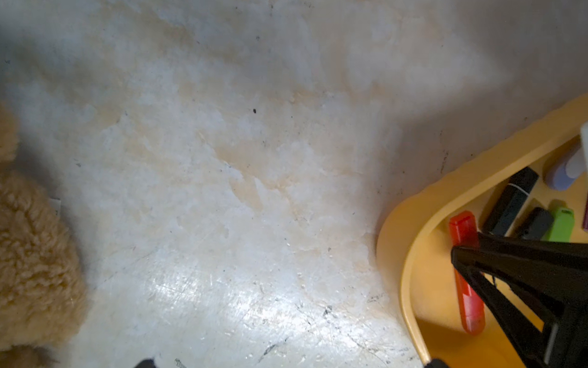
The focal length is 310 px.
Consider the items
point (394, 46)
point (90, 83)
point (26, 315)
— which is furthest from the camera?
point (394, 46)

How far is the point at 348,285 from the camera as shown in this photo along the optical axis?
0.234 metres

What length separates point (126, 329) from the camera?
8.53 inches

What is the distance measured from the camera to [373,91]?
8.64 inches

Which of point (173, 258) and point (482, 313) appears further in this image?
point (482, 313)

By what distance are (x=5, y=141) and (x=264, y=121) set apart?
138 mm

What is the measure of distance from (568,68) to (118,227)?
347 millimetres

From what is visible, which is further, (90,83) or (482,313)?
(482,313)

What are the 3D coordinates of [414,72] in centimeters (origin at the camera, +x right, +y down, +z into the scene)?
(8.6, -7.4, 22.2)

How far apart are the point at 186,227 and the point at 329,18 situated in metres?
0.163

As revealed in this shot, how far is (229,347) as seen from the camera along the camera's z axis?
22.8 cm

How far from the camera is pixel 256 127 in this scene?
0.696 feet

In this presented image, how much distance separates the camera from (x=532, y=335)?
0.471ft

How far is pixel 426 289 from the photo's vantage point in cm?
24.0

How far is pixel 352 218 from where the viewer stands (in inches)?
8.99

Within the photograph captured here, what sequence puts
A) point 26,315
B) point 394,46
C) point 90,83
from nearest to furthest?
point 26,315
point 90,83
point 394,46

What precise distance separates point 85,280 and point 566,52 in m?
0.381

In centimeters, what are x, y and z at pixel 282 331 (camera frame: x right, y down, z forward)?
(-0.9, 10.5, 23.2)

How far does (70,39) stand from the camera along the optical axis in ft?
0.633

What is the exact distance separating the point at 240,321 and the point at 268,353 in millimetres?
33

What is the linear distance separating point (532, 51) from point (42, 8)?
32.9cm

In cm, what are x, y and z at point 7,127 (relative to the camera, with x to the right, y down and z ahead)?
(-14.4, -2.6, 15.9)
